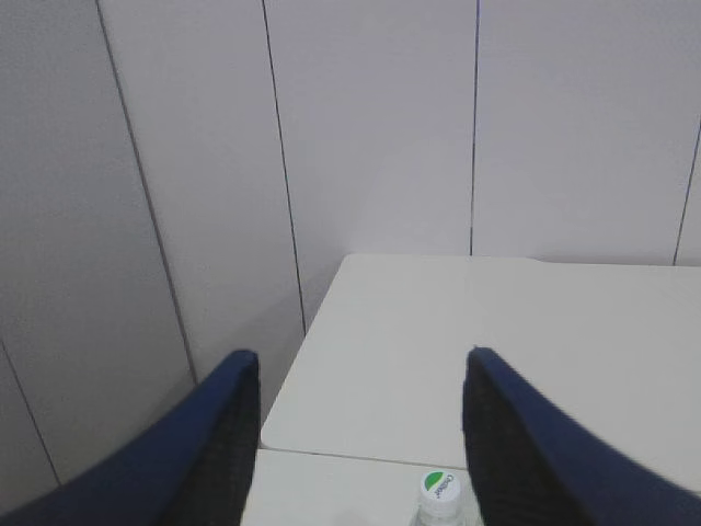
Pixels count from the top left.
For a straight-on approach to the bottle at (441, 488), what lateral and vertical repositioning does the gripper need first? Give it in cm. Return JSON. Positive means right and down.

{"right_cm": 6.6, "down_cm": 24.8}

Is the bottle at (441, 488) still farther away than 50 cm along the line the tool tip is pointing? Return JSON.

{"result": false}

